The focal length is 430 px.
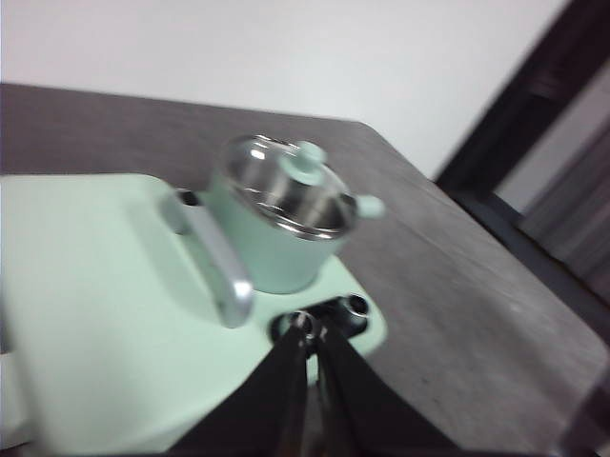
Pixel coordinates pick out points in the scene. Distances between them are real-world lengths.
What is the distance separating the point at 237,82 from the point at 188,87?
10.1 centimetres

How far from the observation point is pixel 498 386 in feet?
1.937

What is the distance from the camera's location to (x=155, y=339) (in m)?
0.312

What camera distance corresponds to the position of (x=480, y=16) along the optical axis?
3.578 ft

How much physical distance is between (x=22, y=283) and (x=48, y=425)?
0.341 feet

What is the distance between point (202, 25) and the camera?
0.710 metres

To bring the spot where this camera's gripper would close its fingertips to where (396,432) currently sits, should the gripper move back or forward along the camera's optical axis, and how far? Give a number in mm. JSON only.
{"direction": "back", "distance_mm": 53}

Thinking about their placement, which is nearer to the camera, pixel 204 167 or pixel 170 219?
pixel 170 219

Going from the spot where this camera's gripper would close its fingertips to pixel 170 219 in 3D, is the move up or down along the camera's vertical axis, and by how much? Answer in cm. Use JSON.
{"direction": "up", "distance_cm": 3.8}

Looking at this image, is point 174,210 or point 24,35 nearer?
point 174,210

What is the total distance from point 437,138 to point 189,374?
1.288m

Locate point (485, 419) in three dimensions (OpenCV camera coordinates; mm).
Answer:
(212, 233, 532)

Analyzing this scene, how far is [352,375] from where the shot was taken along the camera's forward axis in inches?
3.45

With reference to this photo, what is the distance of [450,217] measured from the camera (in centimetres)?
95.4

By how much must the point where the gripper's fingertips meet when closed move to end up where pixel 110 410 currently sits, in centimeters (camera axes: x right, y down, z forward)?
(-12.4, 8.1, 14.2)

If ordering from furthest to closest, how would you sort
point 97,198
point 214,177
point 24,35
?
point 24,35 > point 214,177 > point 97,198

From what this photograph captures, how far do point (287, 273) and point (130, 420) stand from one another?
0.653ft

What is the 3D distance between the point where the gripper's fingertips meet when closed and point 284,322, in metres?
0.291

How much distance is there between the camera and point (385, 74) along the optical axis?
1.064m

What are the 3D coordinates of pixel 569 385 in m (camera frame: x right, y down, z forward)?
(0.397, 0.242, 0.671)

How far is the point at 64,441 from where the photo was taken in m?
0.245

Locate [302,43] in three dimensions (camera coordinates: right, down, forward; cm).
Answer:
(-1.9, -36.7, 85.8)

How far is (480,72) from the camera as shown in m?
1.271

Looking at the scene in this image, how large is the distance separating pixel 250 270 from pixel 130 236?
113 millimetres

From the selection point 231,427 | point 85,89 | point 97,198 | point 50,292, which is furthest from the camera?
point 85,89

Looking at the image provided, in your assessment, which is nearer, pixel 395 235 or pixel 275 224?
pixel 275 224

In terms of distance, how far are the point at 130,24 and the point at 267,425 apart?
2.339 ft
